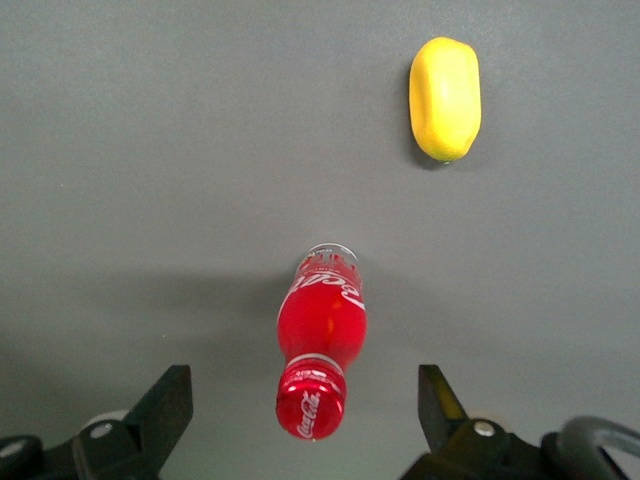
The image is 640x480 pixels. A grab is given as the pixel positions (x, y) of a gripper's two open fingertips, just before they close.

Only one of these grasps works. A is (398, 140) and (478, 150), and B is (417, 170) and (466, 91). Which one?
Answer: A

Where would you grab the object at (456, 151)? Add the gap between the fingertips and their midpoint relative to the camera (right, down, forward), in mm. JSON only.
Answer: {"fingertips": [[397, 106], [483, 101]], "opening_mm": 64, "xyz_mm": [85, -101, 284]}

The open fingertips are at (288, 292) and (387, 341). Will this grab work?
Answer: No

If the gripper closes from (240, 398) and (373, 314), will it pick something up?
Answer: Yes

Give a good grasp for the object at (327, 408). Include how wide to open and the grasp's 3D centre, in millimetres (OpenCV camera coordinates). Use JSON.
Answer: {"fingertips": [[260, 351], [370, 361]], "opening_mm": 49, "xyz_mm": [-4, 52, 171]}

